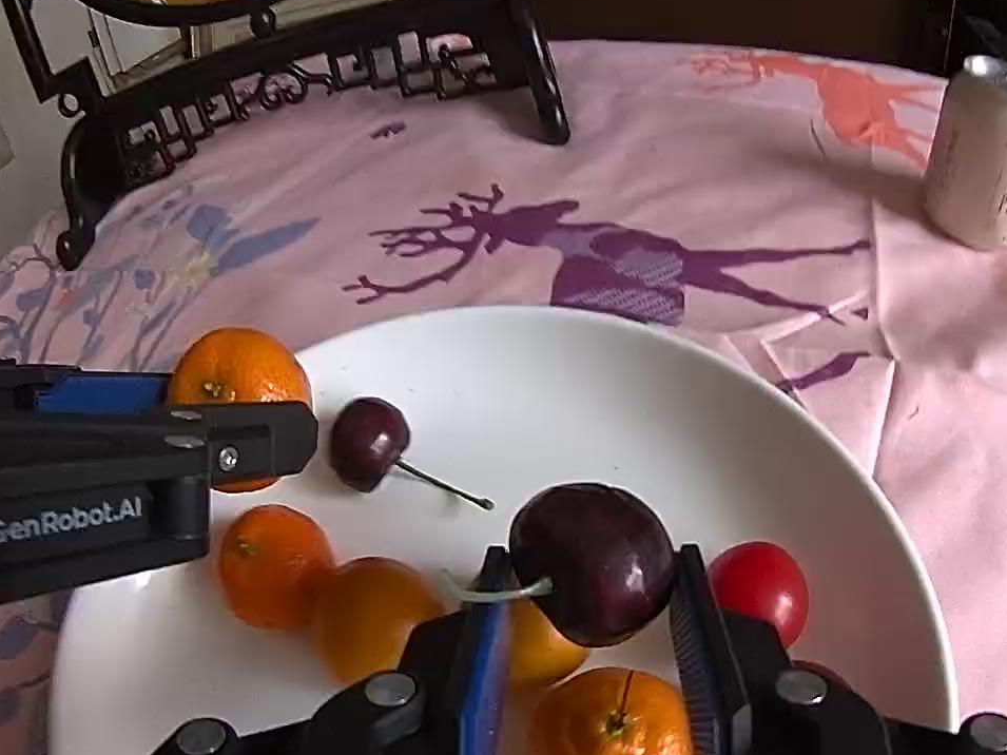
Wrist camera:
Can I get the width of the dark cherry @ (x=592, y=540)? (Unit: cm)
2.5 cm
Which one is less deep in the scene, the red tomato or the drink can?
Options: the drink can | the red tomato
the red tomato
What's the camera depth reading for the orange fruit @ (x=608, y=735)?
Options: 6.0 cm | 8.6 cm | 12.3 cm
12.3 cm
